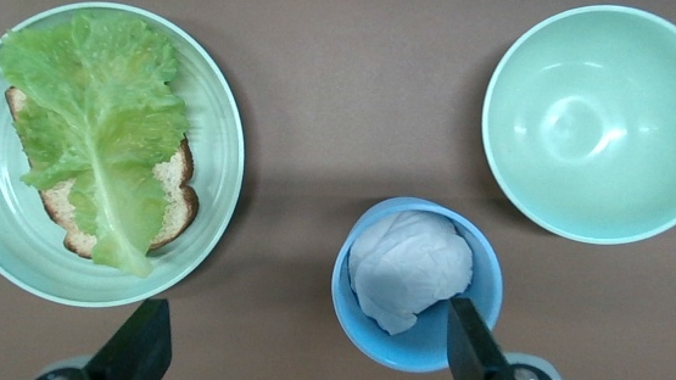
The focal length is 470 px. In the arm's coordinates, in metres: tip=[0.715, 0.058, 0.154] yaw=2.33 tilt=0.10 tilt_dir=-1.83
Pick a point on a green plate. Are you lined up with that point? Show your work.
Green plate: at (4, 219)
Spot straight below the gripper: (337, 219)
Gap right in the image ≈ -0.226 m
Gap up in the image ≈ 0.004 m
Image right, in the arm's axes = (cos(yaw), sin(yaw)) = (cos(2.33), sin(2.33)) = (-0.688, 0.725)
Image up, in the arm's axes = (-sin(yaw), cos(yaw)) = (-0.725, -0.688)
Move = gap right · image right + gap up · image up = -0.226 · (-0.688, 0.725) + 0.004 · (-0.725, -0.688) = (0.153, -0.167) m
New position = tip + move = (0.715, 0.058) + (0.153, -0.167) = (0.868, -0.109) m
Distance to move = √(0.153² + (-0.167)²) = 0.226 m
Lined up (within 0.02 m)? 0.226 ≥ 0.02, so no
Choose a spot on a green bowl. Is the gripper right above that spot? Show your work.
Green bowl: at (605, 107)
Spot straight below the gripper: (337, 219)
Gap right in the image ≈ 0.174 m
Gap up in the image ≈ 0.072 m
Image right, in the arm's axes = (cos(yaw), sin(yaw)) = (cos(2.33), sin(2.33)) = (-0.688, 0.725)
Image up, in the arm's axes = (-sin(yaw), cos(yaw)) = (-0.725, -0.688)
Move = gap right · image right + gap up · image up = 0.174 · (-0.688, 0.725) + 0.072 · (-0.725, -0.688) = (-0.172, 0.077) m
New position = tip + move = (0.715, 0.058) + (-0.172, 0.077) = (0.543, 0.135) m
Distance to move = √((-0.172)² + 0.077²) = 0.188 m
Lined up (within 0.02 m)? 0.188 ≥ 0.02, so no
